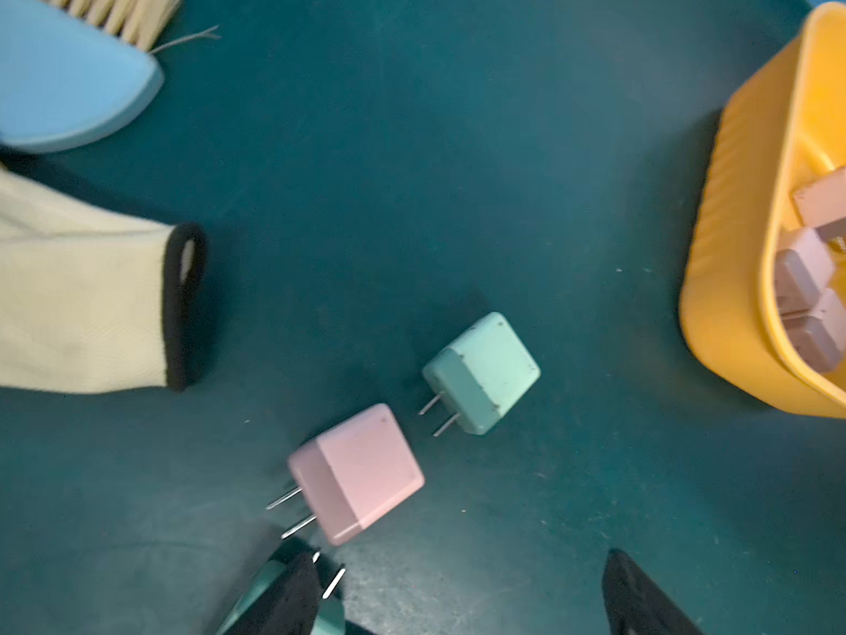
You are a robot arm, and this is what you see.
A scanner reads this picture one horizontal line at a time, beginning with the bottom line. Which of the pastel pink rounded-cube plastic plug seen at (365, 469) or the light teal rounded-cube plastic plug seen at (482, 370) does it reach first?
the pastel pink rounded-cube plastic plug
Which way does the yellow plastic tub seen at (726, 322) travel if it's shoved outward, away from the photo's middle, left or right?
right
